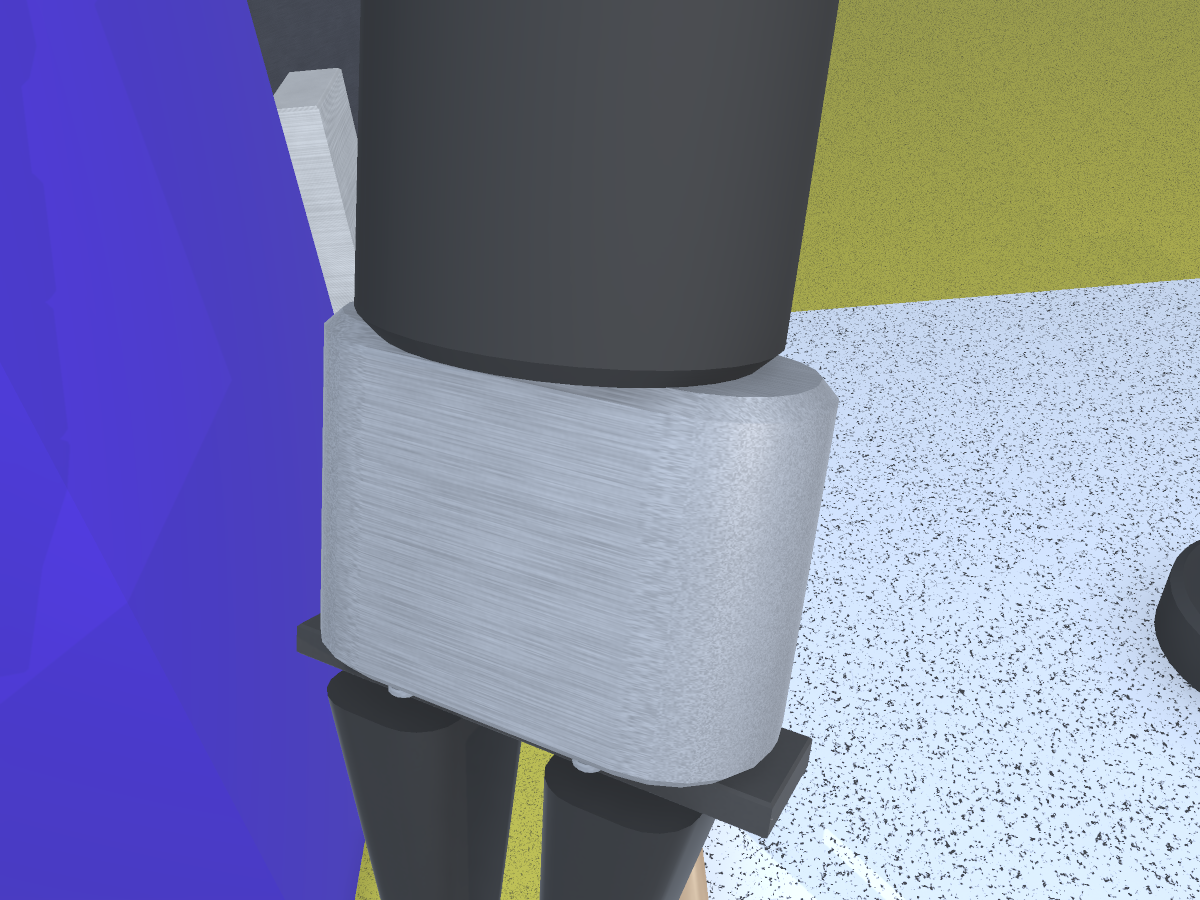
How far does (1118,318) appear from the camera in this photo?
663 mm

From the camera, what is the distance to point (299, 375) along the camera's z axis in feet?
3.800

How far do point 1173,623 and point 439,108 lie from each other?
42.9 cm

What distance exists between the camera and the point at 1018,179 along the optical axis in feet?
8.622

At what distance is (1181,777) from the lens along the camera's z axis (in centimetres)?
40.0

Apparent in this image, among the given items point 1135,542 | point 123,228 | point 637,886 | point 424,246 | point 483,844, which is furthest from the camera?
point 123,228

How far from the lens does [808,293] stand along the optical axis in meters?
2.255

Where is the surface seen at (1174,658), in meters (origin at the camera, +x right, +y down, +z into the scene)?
(0.248, 0.090, 0.436)

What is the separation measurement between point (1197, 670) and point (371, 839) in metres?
0.383

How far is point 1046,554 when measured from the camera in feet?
1.646

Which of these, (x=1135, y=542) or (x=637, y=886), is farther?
(x=1135, y=542)

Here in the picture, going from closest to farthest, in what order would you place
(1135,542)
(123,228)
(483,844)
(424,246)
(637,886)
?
(424,246)
(637,886)
(483,844)
(1135,542)
(123,228)

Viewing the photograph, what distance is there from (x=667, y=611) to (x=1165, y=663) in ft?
1.313

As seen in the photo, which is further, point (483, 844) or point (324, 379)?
point (483, 844)

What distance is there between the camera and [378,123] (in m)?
0.124

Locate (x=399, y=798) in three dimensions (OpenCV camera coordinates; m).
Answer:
(-0.033, 0.058, 0.167)

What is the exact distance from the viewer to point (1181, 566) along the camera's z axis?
443 millimetres

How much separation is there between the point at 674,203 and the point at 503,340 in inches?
1.01

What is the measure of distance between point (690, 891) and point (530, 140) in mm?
207

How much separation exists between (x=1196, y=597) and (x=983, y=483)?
135 mm

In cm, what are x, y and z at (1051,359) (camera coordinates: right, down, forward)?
(28.3, -5.7, 63.3)

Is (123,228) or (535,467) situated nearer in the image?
(535,467)

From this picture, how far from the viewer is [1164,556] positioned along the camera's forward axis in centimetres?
49.4
